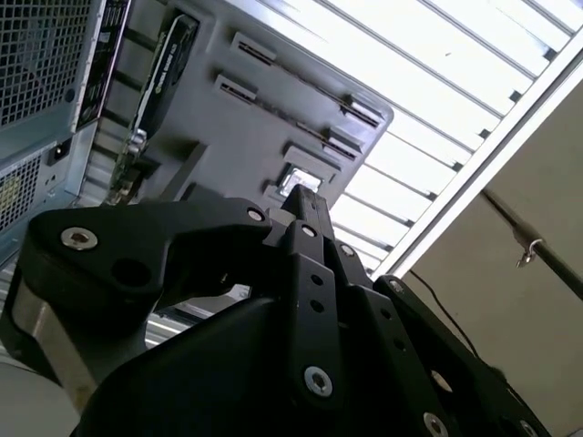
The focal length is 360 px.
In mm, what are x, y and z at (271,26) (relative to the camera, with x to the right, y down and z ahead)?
(-16, -162, 303)

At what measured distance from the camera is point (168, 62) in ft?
0.814

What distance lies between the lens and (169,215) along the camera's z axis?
0.299ft

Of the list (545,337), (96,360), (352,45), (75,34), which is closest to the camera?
(96,360)

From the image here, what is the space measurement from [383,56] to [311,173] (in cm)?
12.3

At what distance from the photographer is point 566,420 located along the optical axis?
207.6 centimetres

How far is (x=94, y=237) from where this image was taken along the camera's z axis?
0.237 ft

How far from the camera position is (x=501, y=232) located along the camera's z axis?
4.519 feet

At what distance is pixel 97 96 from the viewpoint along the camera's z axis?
0.312 metres

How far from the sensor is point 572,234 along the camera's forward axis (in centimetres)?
132.2

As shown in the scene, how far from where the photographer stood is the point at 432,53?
0.313 metres

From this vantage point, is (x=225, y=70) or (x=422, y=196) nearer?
(x=225, y=70)

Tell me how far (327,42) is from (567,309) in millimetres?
1856

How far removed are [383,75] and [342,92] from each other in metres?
0.039

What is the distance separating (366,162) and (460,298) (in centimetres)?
141.7

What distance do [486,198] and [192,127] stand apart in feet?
1.760

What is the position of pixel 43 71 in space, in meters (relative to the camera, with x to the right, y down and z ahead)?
(-0.156, -0.092, 0.224)

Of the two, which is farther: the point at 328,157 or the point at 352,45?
the point at 328,157

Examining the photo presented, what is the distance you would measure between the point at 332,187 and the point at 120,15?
23.8cm

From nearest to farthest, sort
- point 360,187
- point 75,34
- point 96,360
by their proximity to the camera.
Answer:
1. point 96,360
2. point 75,34
3. point 360,187

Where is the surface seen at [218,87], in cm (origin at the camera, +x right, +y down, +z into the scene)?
(-6.2, -11.1, 30.6)

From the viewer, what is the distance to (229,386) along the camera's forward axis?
0.062 m

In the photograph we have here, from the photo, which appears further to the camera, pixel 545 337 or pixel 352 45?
pixel 545 337
